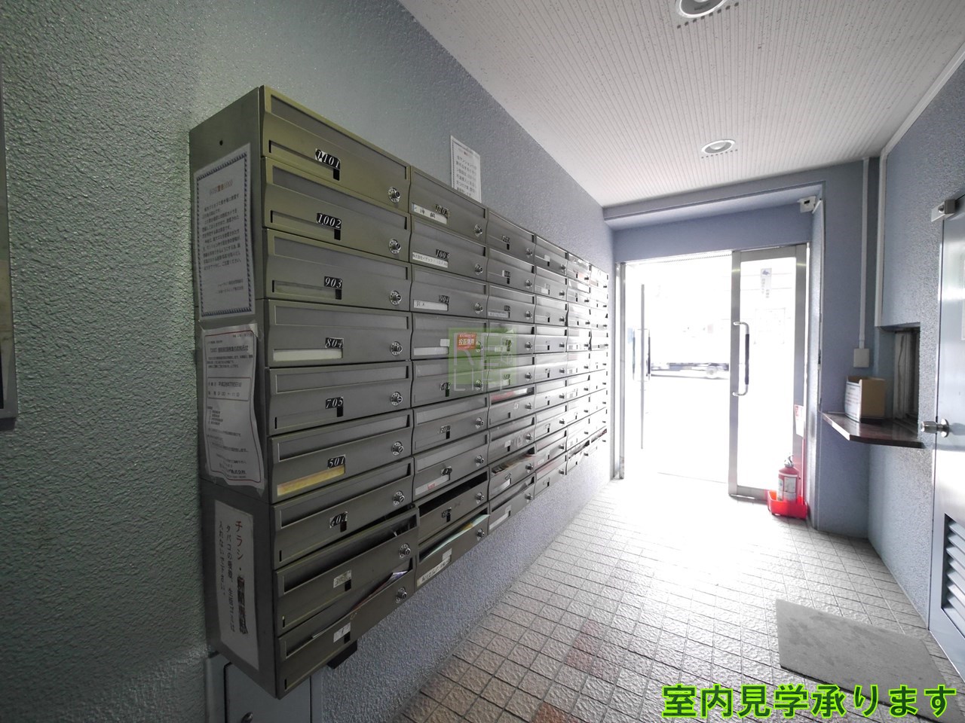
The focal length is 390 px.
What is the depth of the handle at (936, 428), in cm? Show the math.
Opposite edges: (919, 423), (950, 430)
Actual size ≈ 13.4 cm
Apparent size = √((950 − 919)² + (430 − 423)²) = 32 px
Depth = focal length × actual size / apparent size = 390 × 13.4 / 32 = 163.3 cm
